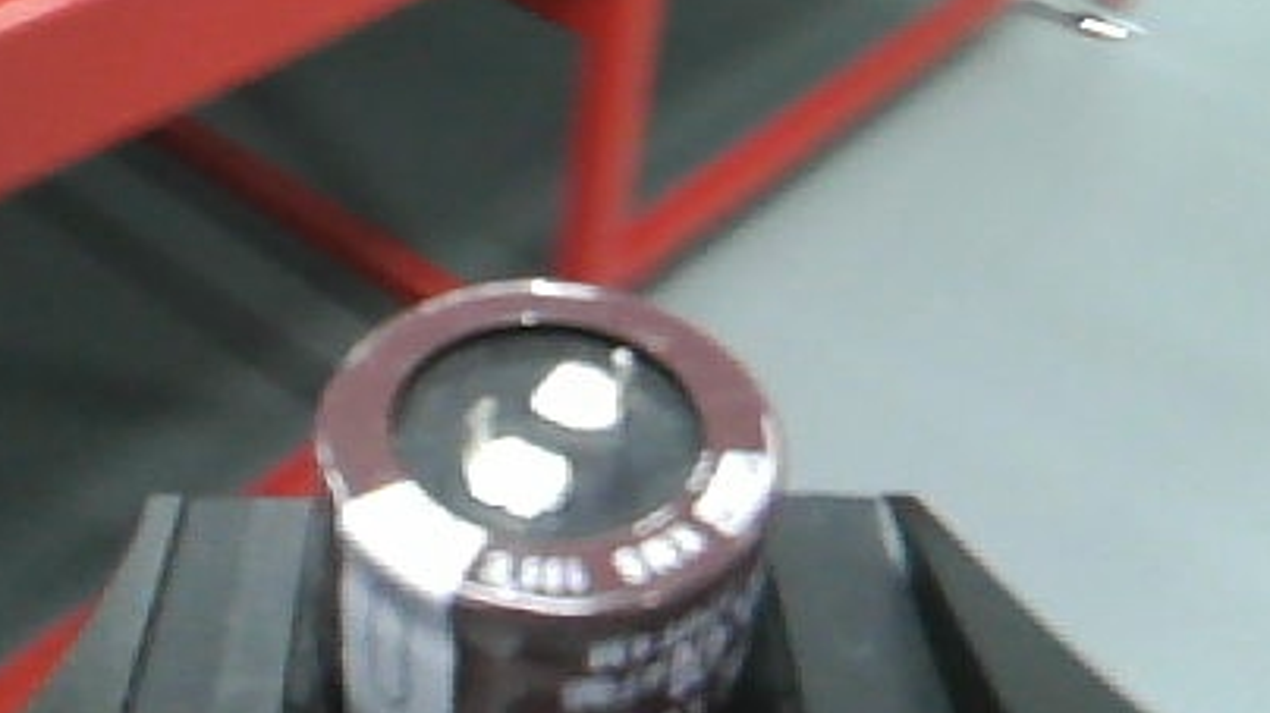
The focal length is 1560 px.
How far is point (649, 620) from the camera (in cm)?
10.2
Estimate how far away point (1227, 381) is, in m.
1.694
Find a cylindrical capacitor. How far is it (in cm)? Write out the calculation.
Location: (548, 460)
Endpoints: (341, 640), (748, 615)
Span in the image = √((748 − 341)² + (640 − 615)²) = 408 px
Actual span ≈ 2.8 cm
Depth = focal length × actual span ÷ span in the image = 1560 × 2.8 ÷ 408 = 10.7 cm
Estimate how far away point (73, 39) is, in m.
0.729
